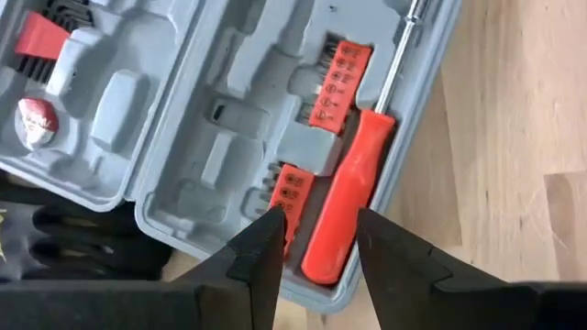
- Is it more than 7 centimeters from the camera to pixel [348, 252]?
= Yes.
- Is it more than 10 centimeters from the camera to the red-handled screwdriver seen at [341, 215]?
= Yes.
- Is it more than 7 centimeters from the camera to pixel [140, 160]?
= Yes.
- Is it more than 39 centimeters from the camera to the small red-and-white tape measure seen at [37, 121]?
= No.
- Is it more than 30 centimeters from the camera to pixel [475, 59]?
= No.
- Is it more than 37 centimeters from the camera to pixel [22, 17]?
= No.
